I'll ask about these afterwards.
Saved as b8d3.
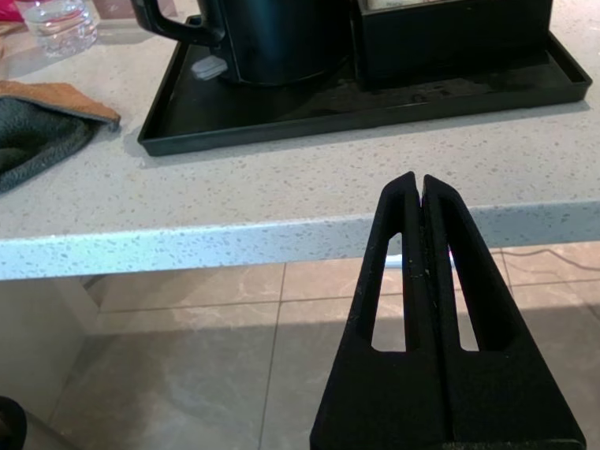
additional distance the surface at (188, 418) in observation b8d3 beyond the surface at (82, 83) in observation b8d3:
0.722 meters
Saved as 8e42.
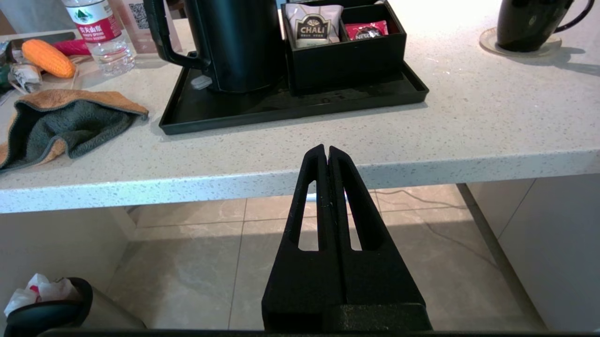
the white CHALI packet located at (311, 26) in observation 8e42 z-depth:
0.459 meters
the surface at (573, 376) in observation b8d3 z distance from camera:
1.115 meters
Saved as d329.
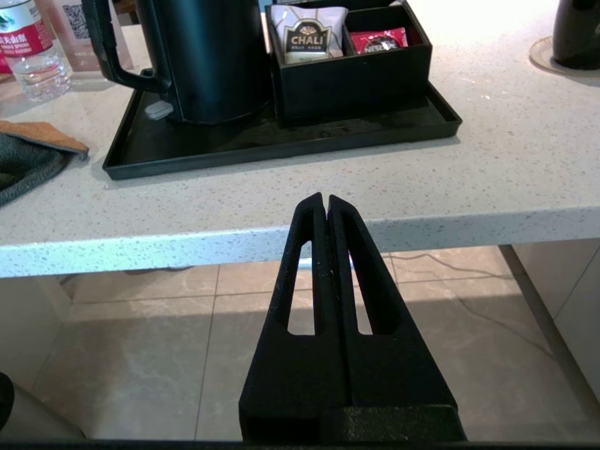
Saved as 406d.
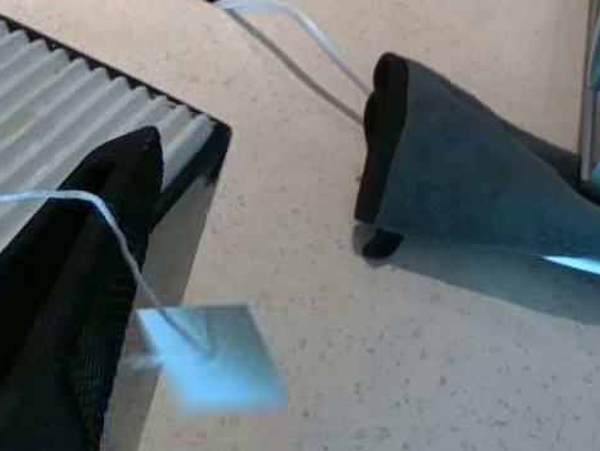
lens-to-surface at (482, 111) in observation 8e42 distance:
0.392 meters
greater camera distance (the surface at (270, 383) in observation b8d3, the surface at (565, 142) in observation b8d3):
the surface at (270, 383) in observation b8d3
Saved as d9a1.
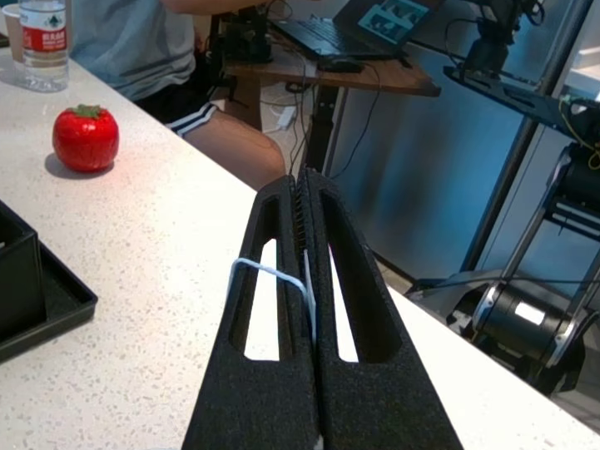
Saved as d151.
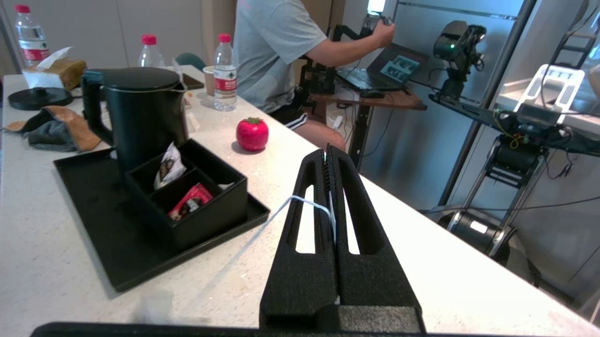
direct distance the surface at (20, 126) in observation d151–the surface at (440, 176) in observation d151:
1.668 meters
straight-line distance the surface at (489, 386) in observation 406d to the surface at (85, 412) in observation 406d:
0.274 meters
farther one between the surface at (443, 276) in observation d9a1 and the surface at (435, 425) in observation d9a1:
the surface at (443, 276) in observation d9a1
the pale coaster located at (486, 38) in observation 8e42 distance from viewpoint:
0.537 meters
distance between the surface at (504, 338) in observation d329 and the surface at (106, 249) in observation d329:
1.204 meters
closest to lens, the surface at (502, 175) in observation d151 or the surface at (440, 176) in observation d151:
the surface at (502, 175) in observation d151
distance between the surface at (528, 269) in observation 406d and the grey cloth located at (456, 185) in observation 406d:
0.066 meters
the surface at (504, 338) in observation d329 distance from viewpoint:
1.222 meters
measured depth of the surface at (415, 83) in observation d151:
1.422 meters
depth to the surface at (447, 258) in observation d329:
1.430 meters
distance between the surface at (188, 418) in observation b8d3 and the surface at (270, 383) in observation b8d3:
0.205 meters
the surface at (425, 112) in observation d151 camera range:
1.587 meters
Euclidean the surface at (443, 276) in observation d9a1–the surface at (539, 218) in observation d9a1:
0.631 meters
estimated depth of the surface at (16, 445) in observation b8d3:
0.968 meters
